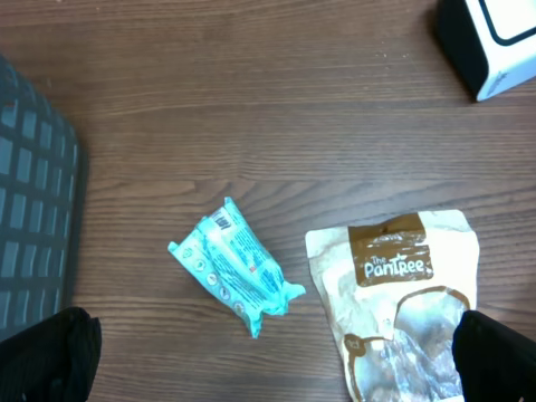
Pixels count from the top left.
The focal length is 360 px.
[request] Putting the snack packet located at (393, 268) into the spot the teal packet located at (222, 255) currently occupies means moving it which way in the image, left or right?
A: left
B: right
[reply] A
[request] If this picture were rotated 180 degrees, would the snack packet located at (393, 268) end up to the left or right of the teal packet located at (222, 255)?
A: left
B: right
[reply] A
